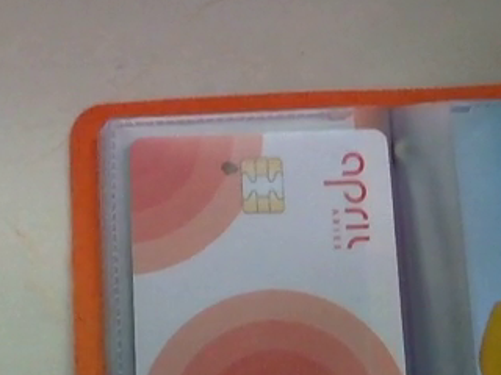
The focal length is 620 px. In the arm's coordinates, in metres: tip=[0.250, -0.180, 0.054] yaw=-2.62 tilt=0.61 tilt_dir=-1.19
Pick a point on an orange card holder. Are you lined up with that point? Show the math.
Orange card holder: pixel (86, 280)
Where the gripper would land if lowered vertically: (161, 300)
Gap right in the picture ~ -0.015 m
Gap up in the picture ~ 0.004 m
Picture right, in the arm's axes = (cos(yaw), sin(yaw)) = (cos(-2.62), sin(-2.62)) = (-0.867, -0.498)
Picture up, in the arm's axes = (-sin(yaw), cos(yaw)) = (0.498, -0.867)
Move = gap right * picture right + gap up * picture up = -0.015 * (-0.867, -0.498) + 0.004 * (0.498, -0.867) = (0.015, 0.004) m
Target = tip + move = (0.250, -0.180) + (0.015, 0.004) = (0.265, -0.176) m
Distance to move = sqrt(0.015**2 + 0.004**2) = 0.016 m
Lined up (within 0.02 m)? 0.016 < 0.02, so yes
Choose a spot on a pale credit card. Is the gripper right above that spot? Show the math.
Pale credit card: pixel (270, 327)
Where the gripper would land if lowered vertically: (161, 300)
Gap right in the picture ~ 0.023 m
Gap up in the picture ~ -0.005 m
Picture right, in the arm's axes = (cos(yaw), sin(yaw)) = (cos(-2.62), sin(-2.62)) = (-0.867, -0.498)
Picture up, in the arm's axes = (-sin(yaw), cos(yaw)) = (0.498, -0.867)
Move = gap right * picture right + gap up * picture up = 0.023 * (-0.867, -0.498) + (-0.005) * (0.498, -0.867) = (-0.022, -0.007) m
Target = tip + move = (0.250, -0.180) + (-0.022, -0.007) = (0.228, -0.187) m
Distance to move = sqrt((-0.022)**2 + (-0.007)**2) = 0.023 m
Lined up (within 0.02 m)? 0.023 >= 0.02, so no
